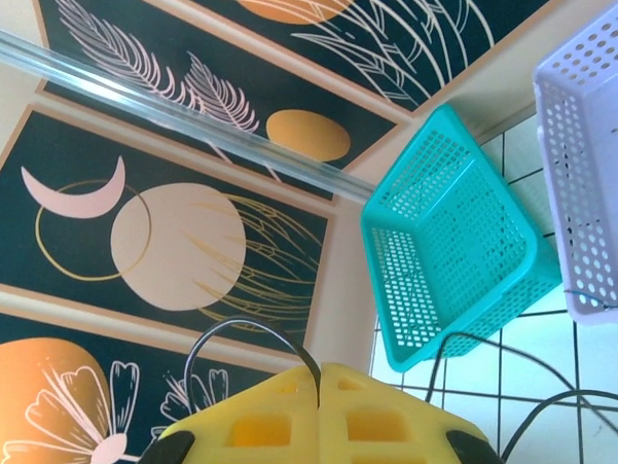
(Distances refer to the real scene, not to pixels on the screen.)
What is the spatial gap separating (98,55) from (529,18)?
68.7cm

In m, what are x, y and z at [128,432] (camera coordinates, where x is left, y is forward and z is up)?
(0.298, 0.659, -0.331)

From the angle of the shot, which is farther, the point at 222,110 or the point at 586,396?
the point at 222,110

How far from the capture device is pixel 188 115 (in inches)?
32.45

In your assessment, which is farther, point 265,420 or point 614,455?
point 614,455

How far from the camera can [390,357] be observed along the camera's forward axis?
551 mm

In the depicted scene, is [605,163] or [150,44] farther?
[150,44]

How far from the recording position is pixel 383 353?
2.470 ft

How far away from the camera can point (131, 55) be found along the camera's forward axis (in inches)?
27.78

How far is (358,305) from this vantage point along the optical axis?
894mm

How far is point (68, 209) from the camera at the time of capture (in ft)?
2.331

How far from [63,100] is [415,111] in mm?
645

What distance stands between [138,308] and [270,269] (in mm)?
263

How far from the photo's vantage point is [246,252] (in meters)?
0.828

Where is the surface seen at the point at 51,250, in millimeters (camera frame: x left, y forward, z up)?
(436, 683, -32)

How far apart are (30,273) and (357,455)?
763 mm

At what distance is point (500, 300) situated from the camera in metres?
0.422
